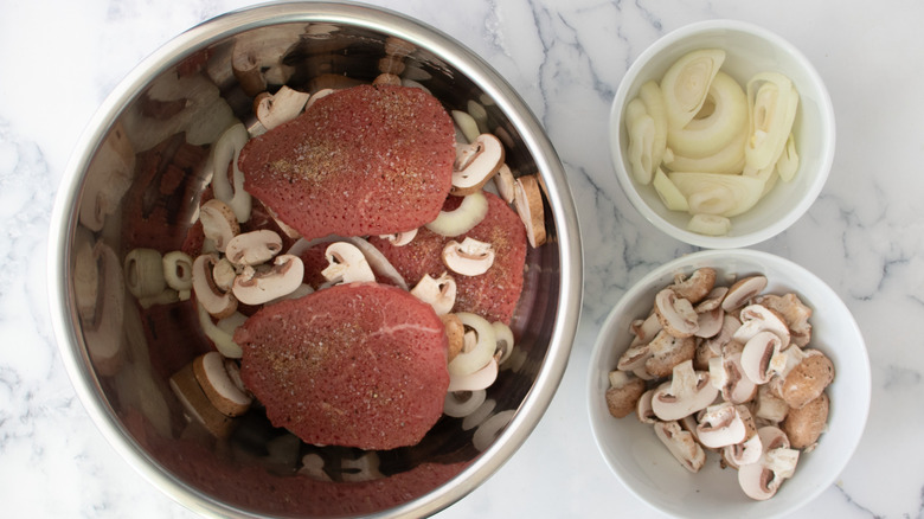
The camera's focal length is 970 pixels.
The depth of the seasoned steak at (357, 164) is 0.494 meters.
The camera's distance to the spot at (313, 69) comes out to 0.513 meters.
The small white bowl of onion at (722, 134) and the sliced mushroom at (684, 393) sit about 0.138 meters from each other.
The sliced mushroom at (684, 393) is at a depth of 0.512 meters.
The spot at (308, 177) appears at a camera distance of 0.497 meters.
